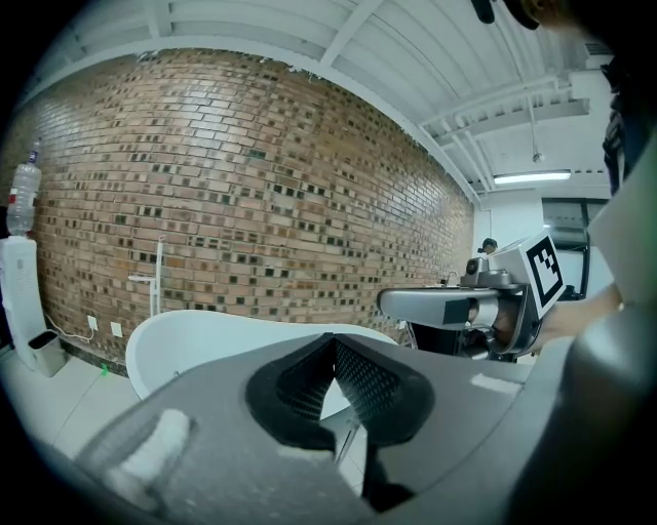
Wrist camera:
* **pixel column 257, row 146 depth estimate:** 2.3 feet
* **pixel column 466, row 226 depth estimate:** 7.1 feet
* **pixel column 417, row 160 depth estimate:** 4.5 feet
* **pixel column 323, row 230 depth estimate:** 3.1 feet
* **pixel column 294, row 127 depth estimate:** 2.6 feet
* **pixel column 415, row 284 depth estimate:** 4.9 feet
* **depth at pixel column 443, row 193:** 5.5 feet
